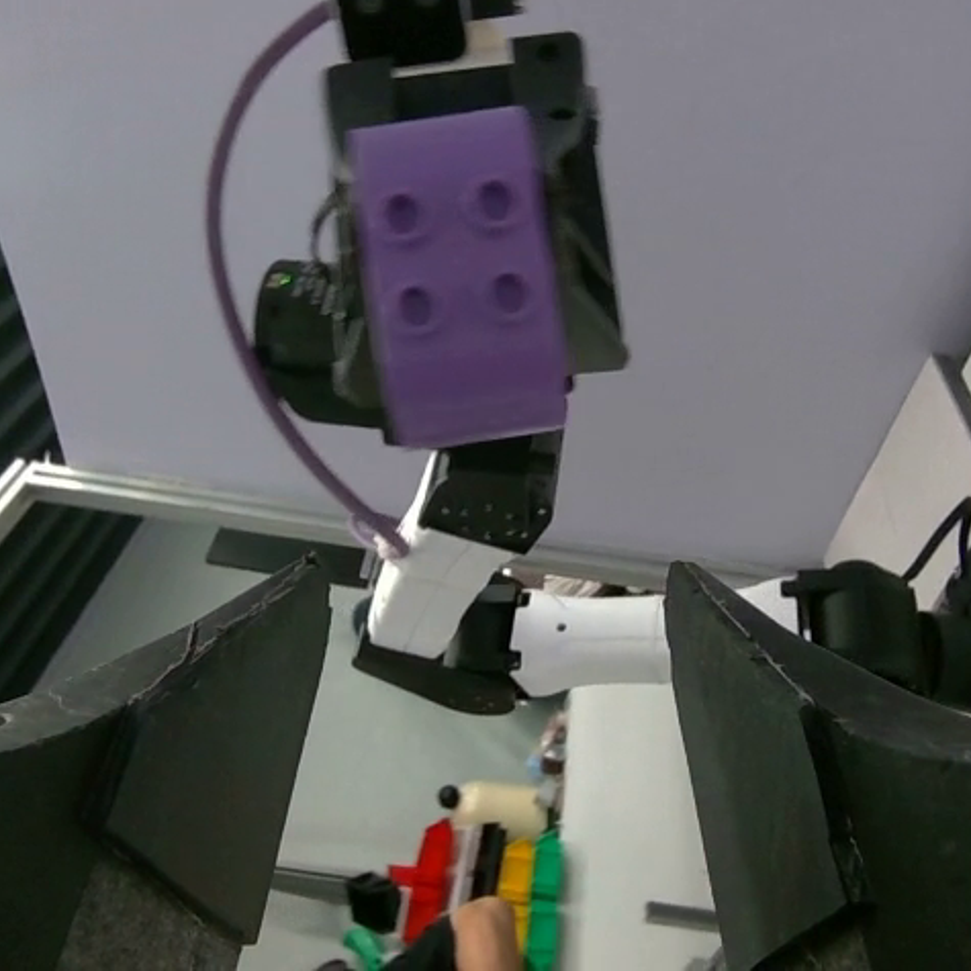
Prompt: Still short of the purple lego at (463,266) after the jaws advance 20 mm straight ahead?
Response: yes

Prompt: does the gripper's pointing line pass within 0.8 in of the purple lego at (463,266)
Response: no

